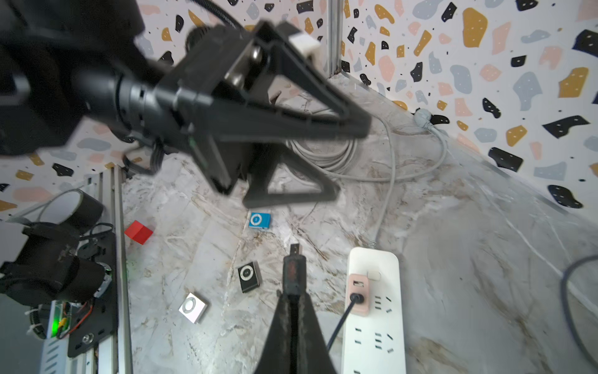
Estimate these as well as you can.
- How far from the spot at x=323, y=236 is the pink charger seen at x=363, y=307 in mm?
- 148 millimetres
- What's the distance from my viewpoint to the pink charger seen at x=363, y=307 in mm?
- 250 millimetres
- How far does the spot at x=323, y=236 lie from the point of view of this shot in mm?
- 387 millimetres
- Along the viewing direction, how far away is the spot at x=493, y=184 in mm?
- 398 millimetres
- Kindly provide the distance between the spot at x=538, y=339 and the spot at x=417, y=104. I need it in mm.
- 463 millimetres
- I'm checking: the spot at x=455, y=54 further than 200 millimetres from the camera? Reply YES or NO.
- YES
- depth from camera for the spot at x=314, y=22
I need it in mm.
- 613 millimetres
- farther from camera: the spot at x=538, y=339 or the spot at x=417, y=104?
- The spot at x=417, y=104
